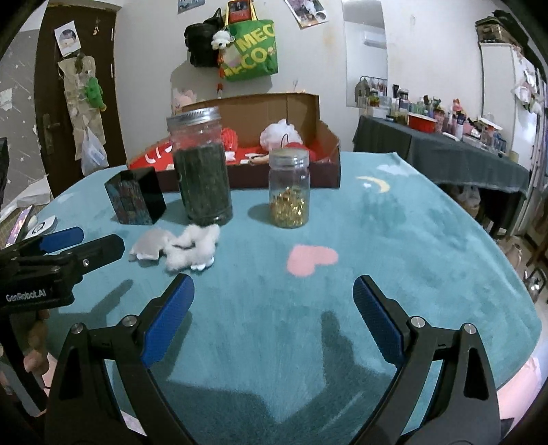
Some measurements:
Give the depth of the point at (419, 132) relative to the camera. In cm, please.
74.9 centimeters.
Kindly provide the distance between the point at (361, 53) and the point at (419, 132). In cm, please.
69.4 centimeters.
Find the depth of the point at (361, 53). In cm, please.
95.1 centimeters.
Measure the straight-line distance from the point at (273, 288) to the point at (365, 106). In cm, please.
139.5 centimeters.
